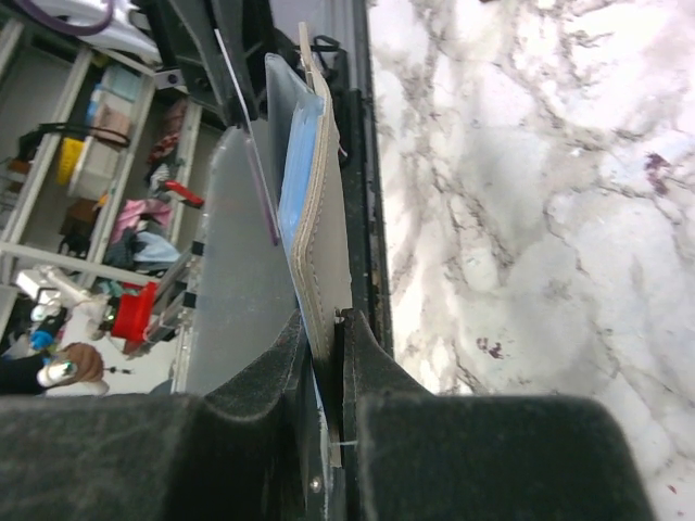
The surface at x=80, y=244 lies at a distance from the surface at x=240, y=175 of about 66.4 in.
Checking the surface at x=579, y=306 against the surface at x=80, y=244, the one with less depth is the surface at x=579, y=306.
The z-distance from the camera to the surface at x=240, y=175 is 32.2 in.
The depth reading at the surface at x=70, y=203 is 86.2 in.
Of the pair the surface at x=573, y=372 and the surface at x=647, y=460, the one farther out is the surface at x=573, y=372.
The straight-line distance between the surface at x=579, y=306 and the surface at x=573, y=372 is 1.4 in.
